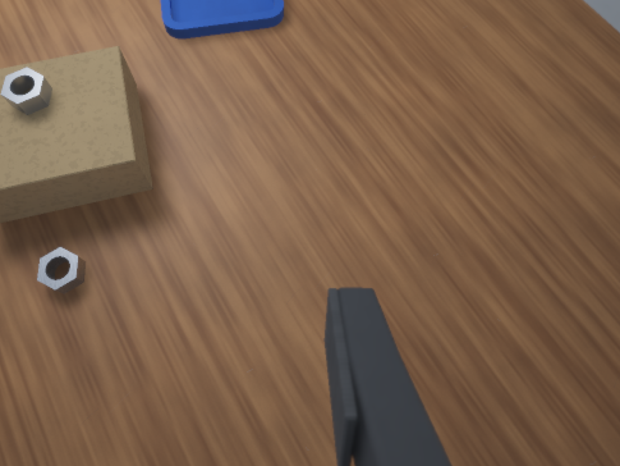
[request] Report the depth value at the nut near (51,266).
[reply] 0.305 m.
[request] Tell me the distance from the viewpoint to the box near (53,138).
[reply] 0.294 m.
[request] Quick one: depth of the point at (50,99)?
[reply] 0.304 m.
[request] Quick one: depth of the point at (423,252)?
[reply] 0.332 m.
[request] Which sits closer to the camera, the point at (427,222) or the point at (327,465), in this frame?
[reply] The point at (327,465).
